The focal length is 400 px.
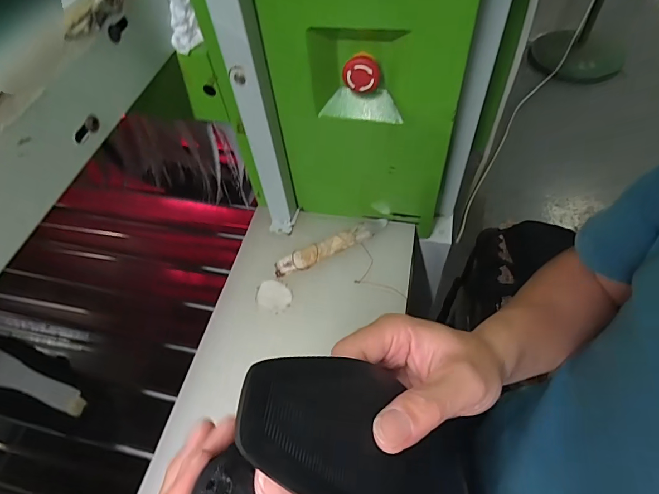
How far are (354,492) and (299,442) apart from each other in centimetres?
3.7

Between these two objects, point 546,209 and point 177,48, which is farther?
point 546,209

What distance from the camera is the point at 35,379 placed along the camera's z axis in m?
0.476

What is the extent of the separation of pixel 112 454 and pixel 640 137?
211.7 cm

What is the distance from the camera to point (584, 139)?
1.771 meters

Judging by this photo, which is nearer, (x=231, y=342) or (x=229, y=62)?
(x=229, y=62)

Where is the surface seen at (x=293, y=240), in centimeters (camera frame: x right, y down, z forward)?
(-5.2, -1.0, 57.9)

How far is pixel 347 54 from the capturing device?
428 millimetres

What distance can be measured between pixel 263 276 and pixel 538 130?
1.673 meters

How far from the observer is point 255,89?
1.337ft

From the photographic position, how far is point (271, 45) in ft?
1.354

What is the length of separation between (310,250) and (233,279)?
0.117 metres

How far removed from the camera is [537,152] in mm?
1803

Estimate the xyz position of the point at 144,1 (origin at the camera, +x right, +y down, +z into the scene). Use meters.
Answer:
(-0.169, -0.224, 0.368)

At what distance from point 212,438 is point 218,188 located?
47.5cm

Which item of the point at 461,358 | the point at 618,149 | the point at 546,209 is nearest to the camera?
the point at 461,358

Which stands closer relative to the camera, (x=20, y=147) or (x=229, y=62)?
(x=20, y=147)

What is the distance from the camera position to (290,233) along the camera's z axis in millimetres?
580

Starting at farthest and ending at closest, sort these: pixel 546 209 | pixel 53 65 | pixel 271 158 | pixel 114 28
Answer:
pixel 546 209 → pixel 271 158 → pixel 114 28 → pixel 53 65

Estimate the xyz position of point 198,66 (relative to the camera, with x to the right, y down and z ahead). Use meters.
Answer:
(-0.140, -0.194, 0.431)

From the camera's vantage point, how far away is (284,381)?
0.179m

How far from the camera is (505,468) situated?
36.2 centimetres

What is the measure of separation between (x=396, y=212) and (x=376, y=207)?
0.029m
